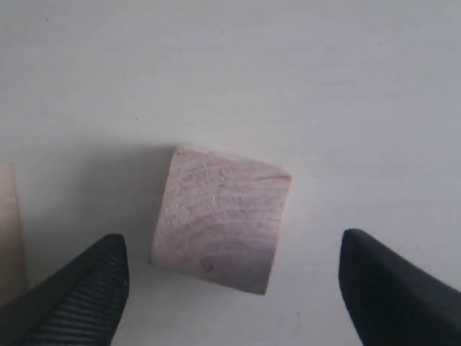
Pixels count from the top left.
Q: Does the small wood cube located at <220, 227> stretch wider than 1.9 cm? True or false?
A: True
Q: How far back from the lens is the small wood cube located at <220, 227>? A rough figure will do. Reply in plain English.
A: Seen from the camera, the small wood cube located at <220, 227> lies at a depth of 11 cm.
